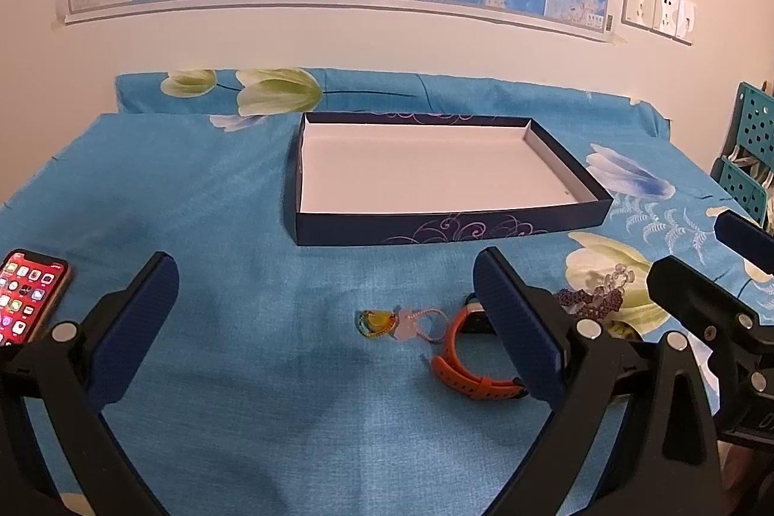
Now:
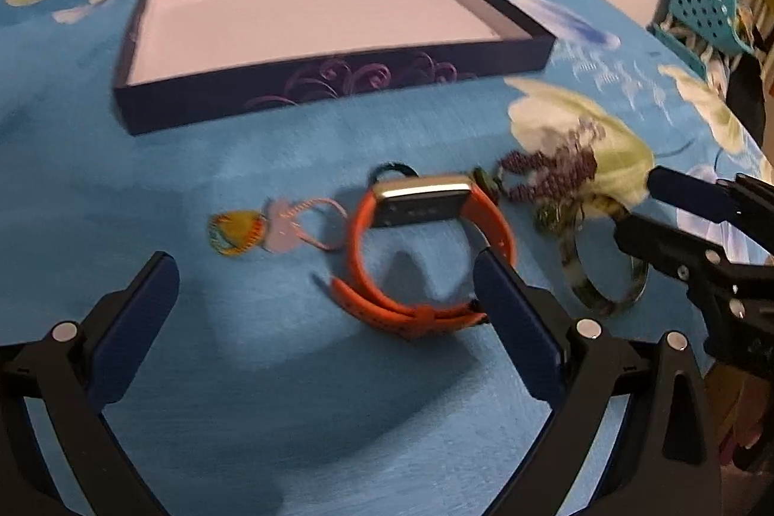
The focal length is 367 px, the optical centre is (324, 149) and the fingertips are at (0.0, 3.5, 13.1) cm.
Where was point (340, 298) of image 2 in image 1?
[437, 369]
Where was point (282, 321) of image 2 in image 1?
[397, 379]
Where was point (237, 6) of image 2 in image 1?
[374, 153]
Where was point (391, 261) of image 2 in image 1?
[472, 353]
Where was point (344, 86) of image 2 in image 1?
[454, 235]
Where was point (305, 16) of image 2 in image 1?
[426, 171]
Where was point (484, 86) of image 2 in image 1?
[552, 239]
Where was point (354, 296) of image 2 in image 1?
[445, 365]
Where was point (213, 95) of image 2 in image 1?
[363, 229]
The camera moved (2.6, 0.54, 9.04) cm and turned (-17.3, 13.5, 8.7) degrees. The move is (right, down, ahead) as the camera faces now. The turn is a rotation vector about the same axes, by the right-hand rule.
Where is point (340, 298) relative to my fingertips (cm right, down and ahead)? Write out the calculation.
In image 1: (437, 369)
Lens distortion: too large to triangulate
Depth by eye ≈ 12.2 cm
Right of the camera ≈ 0.6 cm
Down from the camera ≈ 5.2 cm
From the fingertips = (right, down, depth) - fingertips = (0.6, 5.2, 12.2) - (0.0, 3.5, 13.1) = (0.6, 1.7, -0.9) cm
Is that point where the fingertips would close? maybe
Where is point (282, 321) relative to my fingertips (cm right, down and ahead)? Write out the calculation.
In image 1: (397, 379)
Lens distortion: too large to triangulate
Depth by eye ≈ 12.0 cm
Right of the camera ≈ -1.5 cm
Down from the camera ≈ 6.1 cm
From the fingertips = (right, down, depth) - fingertips = (-1.5, 6.1, 12.0) - (0.0, 3.5, 13.1) = (-1.5, 2.6, -1.1) cm
Is that point where the fingertips would close? no
